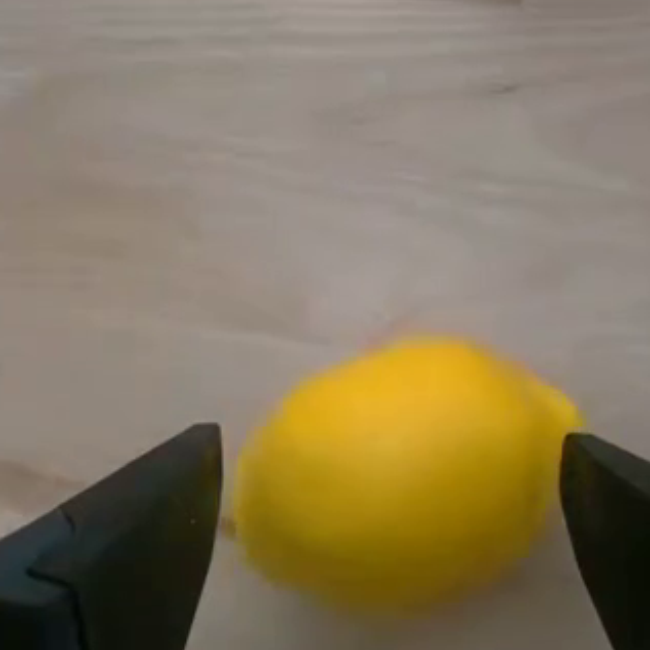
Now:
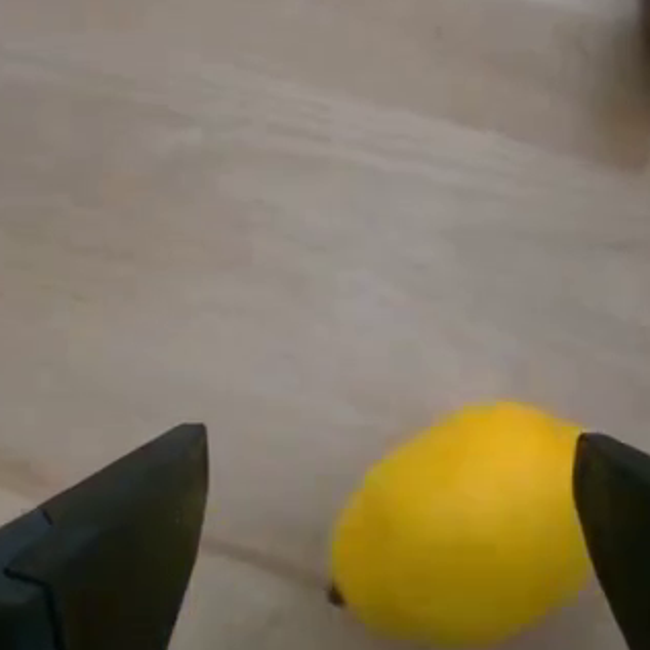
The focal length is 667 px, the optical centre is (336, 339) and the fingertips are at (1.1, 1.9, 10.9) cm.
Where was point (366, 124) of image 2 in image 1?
[214, 15]
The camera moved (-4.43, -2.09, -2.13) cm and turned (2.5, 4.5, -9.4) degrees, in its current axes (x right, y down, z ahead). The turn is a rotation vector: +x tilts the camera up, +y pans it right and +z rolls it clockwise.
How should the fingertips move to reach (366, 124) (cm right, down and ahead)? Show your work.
Same point in image 1: (214, 15)
Lens distortion: small
Corrected for the turn = (214, 15) rotated by (-2.5, -4.5, 9.4) degrees = (215, 26)
Parallax in x = 215 − 366 = -151 px
Pixels from centre = 215 − 336 = -121 px
Depth = (focal length × move right − pixels from centre × move ahead) / parallax = (667 × (-4.43) − (-121) × (-2.13)) / (-151) = (-2954.81 − 257.73) / (-151) = -3212.54 / (-151) = 21.3 cm
Right of the camera = (x − centre x) × depth / focal length = (366 − 336) × 21.3 / 667 = 1.0 cm
Down from the camera = (y − centre y) × depth / focal length = (124 − 339) × 21.3 / 667 = -6.9 cm
From the fingertips = (right, down, depth) − fingertips = (1.0, -6.9, 21.3) − (1.1, 1.9, 10.9) = (-0.1, -8.8, 10.4) cm
Would the fingertips close on that exact spot? no
